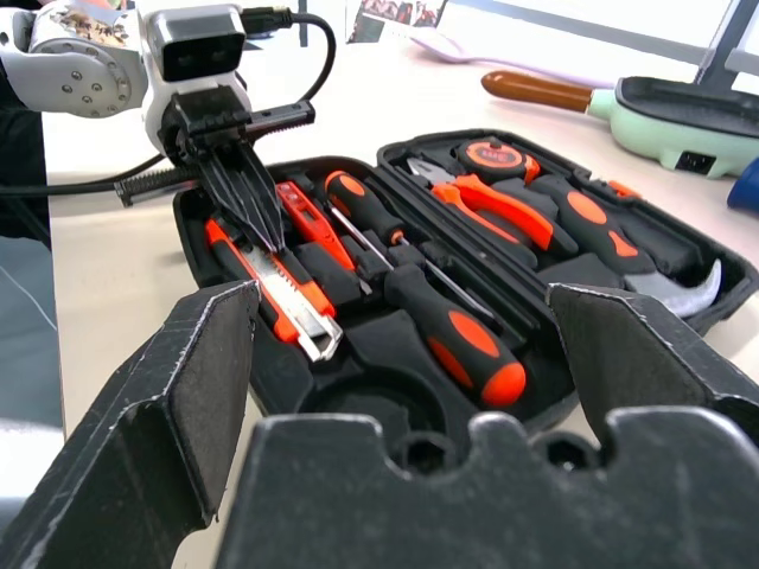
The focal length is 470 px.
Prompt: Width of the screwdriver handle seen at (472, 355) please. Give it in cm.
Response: 2.6 cm

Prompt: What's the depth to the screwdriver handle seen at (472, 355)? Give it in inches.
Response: 8.1 in

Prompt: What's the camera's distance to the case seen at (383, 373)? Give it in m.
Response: 0.207 m

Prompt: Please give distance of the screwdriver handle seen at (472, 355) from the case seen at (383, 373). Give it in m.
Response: 0.040 m

